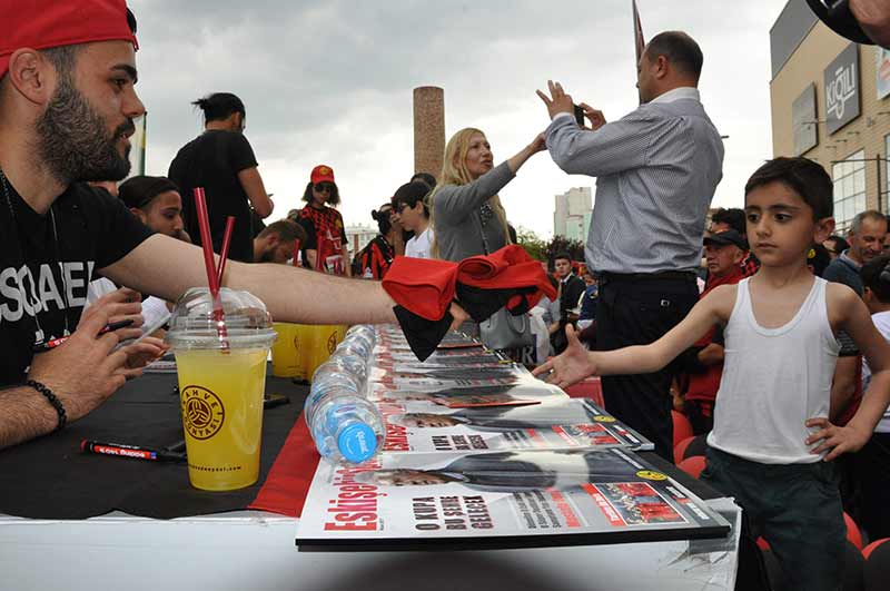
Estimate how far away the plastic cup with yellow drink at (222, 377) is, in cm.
84.2
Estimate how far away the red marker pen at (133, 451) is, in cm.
99.0
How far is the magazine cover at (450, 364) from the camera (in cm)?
178.2
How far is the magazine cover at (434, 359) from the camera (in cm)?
196.8
